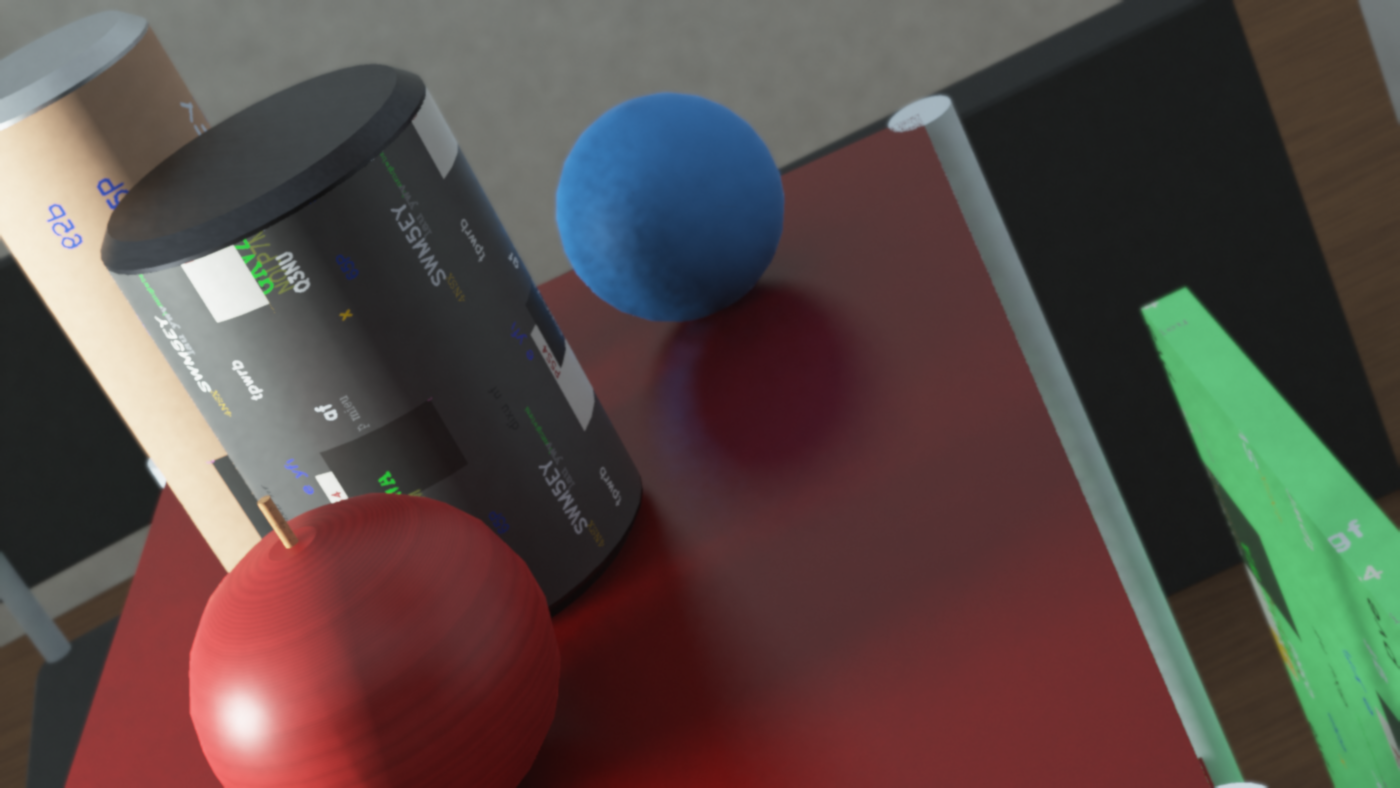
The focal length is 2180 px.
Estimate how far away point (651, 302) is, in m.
0.527
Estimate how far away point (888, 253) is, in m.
0.534
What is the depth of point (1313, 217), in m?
2.826
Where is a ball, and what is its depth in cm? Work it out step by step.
Pixel: (670, 207)
Opposite edges: (619, 105), (721, 309)
Span in pixels = √((721 - 619)² + (309 - 105)²) = 228 px
True span ≈ 5.5 cm
Depth = focal length × true span / span in pixels = 2180 × 5.5 / 228 = 52.6 cm
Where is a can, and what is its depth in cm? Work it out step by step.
Pixel: (371, 323)
Opposite edges: (229, 456), (536, 286)
Span in pixels = √((536 - 229)² + (456 - 286)²) = 351 px
True span ≈ 7.2 cm
Depth = focal length × true span / span in pixels = 2180 × 7.2 / 351 = 44.7 cm
